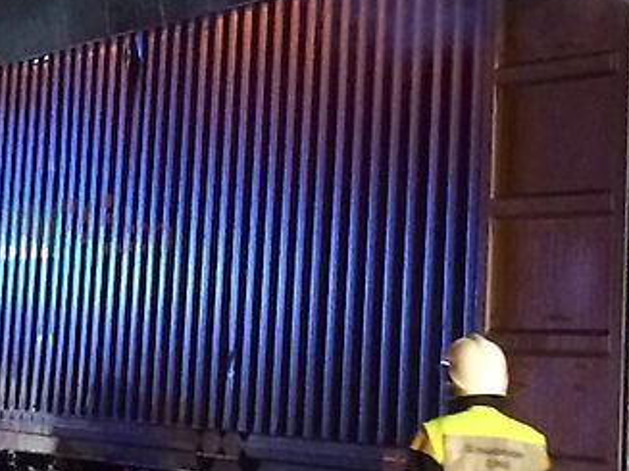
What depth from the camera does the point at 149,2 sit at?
19243 millimetres

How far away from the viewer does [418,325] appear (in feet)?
25.7

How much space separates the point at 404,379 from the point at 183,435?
5.96 ft

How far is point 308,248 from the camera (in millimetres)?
8607

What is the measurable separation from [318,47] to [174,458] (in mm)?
2249

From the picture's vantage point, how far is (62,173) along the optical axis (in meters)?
10.8

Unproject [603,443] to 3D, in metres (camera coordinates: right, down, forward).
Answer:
(1.07, 0.77, 6.97)

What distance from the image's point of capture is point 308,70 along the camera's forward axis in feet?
28.8

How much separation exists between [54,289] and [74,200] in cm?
54

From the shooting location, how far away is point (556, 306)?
726 centimetres

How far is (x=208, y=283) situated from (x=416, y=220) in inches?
66.9

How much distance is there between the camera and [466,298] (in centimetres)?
759

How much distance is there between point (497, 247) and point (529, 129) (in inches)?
19.5

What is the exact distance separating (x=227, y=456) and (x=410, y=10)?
2354 mm

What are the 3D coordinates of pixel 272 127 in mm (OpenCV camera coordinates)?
(-216, -532, 9008)

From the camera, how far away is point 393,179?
26.7 feet

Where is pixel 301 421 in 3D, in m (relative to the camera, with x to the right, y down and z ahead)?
(-0.07, 0.86, 8.46)

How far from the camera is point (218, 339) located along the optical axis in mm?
9191
